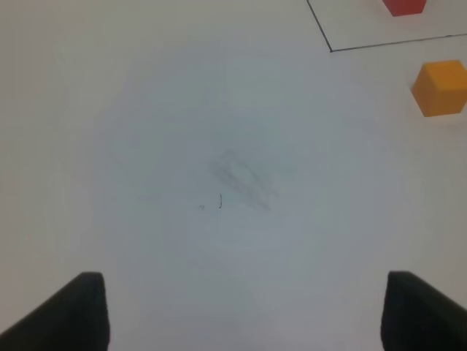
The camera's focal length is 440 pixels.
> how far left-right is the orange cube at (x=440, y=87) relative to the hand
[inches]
I'd say 7.9 inches right.
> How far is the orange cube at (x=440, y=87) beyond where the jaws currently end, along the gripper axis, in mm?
Looks like 339 millimeters.
